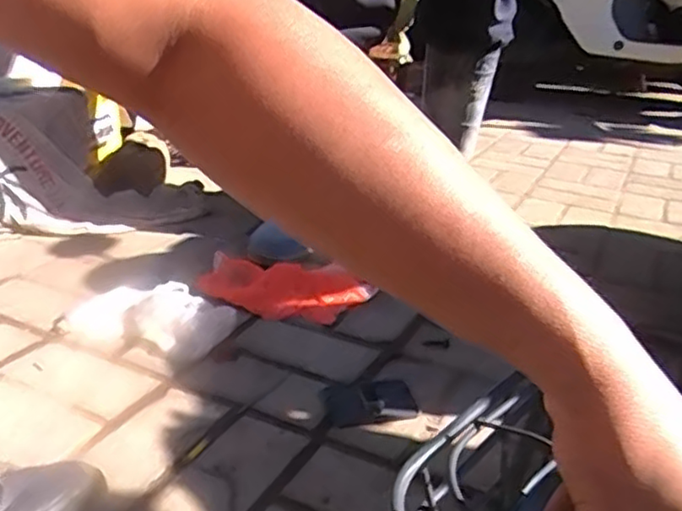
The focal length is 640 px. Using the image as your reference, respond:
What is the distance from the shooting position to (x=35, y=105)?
3.916 feet

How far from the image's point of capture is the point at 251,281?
3.189 ft

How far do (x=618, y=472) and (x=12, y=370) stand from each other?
0.703 m

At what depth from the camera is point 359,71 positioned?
0.871 ft

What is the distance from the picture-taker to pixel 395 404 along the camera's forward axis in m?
0.727

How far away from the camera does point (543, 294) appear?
0.255 m

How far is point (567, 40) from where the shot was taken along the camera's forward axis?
245.4cm

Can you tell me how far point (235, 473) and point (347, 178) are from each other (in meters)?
0.455

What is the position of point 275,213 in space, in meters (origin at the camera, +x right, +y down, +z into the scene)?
(-0.030, -0.019, 0.290)

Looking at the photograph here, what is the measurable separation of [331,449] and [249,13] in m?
0.510

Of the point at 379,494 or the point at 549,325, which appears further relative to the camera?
the point at 379,494

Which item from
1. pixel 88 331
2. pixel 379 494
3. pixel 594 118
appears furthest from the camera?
pixel 594 118

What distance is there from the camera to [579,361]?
25.1cm

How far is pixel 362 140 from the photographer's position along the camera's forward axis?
258mm

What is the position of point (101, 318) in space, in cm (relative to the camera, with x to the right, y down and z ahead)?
(-32.7, 8.6, 87.2)

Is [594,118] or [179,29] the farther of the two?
[594,118]

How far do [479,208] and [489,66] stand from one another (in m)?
0.952

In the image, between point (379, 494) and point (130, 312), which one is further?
point (130, 312)

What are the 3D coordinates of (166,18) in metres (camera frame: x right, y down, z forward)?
(-0.068, -0.092, 0.248)

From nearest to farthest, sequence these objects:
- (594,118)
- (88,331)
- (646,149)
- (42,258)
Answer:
(88,331) < (42,258) < (646,149) < (594,118)

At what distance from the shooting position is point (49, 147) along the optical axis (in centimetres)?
116.0

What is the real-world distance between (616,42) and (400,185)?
248.3 centimetres

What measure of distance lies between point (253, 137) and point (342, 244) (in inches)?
2.35
